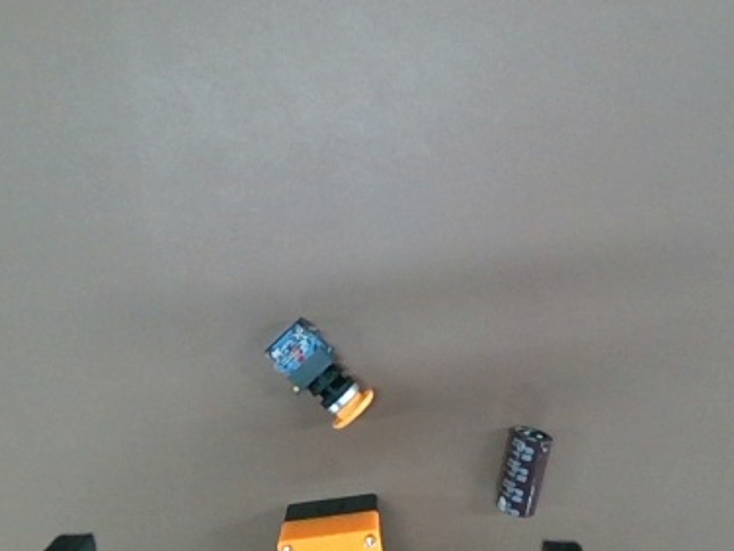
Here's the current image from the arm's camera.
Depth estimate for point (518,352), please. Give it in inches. approximately 22.3 in
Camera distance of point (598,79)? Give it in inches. approximately 21.2 in
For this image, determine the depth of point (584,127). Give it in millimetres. approximately 543 mm
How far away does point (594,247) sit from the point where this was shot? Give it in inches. approximately 21.8 in
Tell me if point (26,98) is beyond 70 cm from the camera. no
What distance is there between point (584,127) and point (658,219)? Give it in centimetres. approximately 8.8 cm
